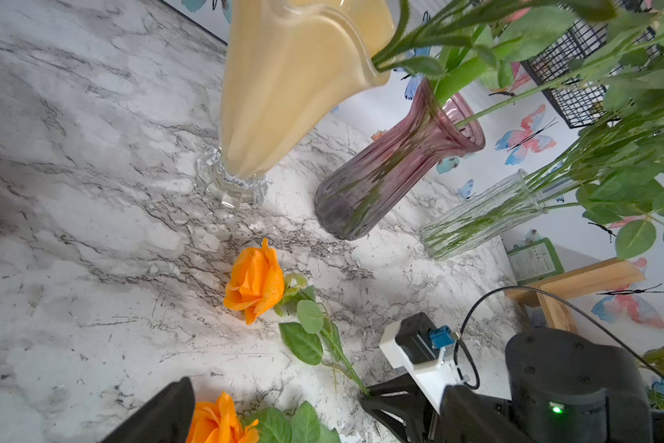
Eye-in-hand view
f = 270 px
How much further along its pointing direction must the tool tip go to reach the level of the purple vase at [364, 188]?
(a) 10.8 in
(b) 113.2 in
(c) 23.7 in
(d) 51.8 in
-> (a)
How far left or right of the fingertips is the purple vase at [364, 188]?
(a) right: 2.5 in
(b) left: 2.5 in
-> (a)
